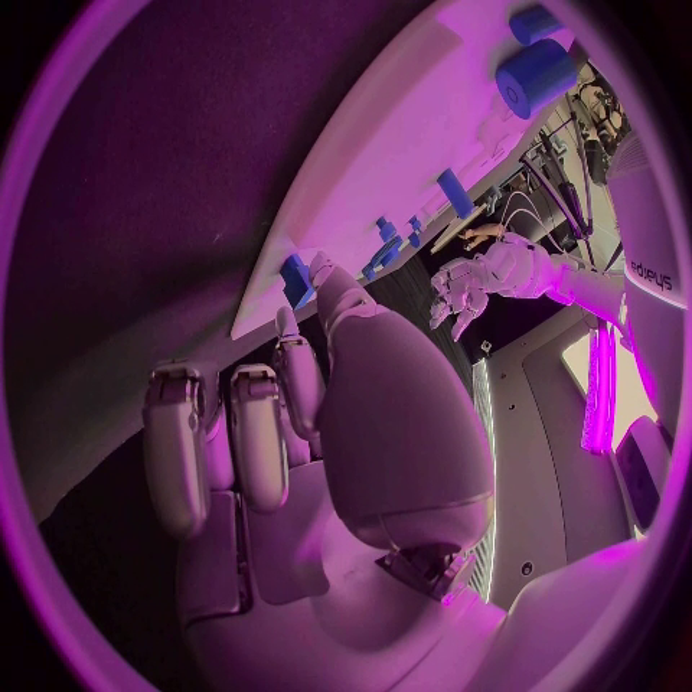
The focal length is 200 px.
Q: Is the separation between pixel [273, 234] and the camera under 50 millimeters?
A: no
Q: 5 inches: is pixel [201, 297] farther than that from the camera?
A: no
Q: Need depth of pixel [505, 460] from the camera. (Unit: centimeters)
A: Roughly 121.8 centimeters.
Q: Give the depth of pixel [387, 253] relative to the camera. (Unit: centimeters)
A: I'd say 27.2 centimeters.
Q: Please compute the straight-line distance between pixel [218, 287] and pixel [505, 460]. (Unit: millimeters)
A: My estimate is 2058 millimeters.
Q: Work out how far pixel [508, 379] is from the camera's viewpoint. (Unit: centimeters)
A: It's 186.7 centimeters away.
